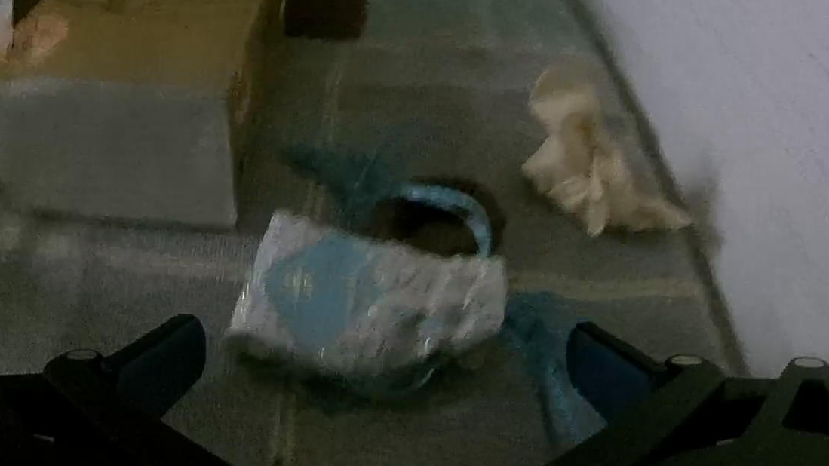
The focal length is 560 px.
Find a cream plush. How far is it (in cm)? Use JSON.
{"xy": [589, 152], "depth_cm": 19.5}
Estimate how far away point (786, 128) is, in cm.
17.2
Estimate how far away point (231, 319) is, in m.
0.153
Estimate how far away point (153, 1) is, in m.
0.180
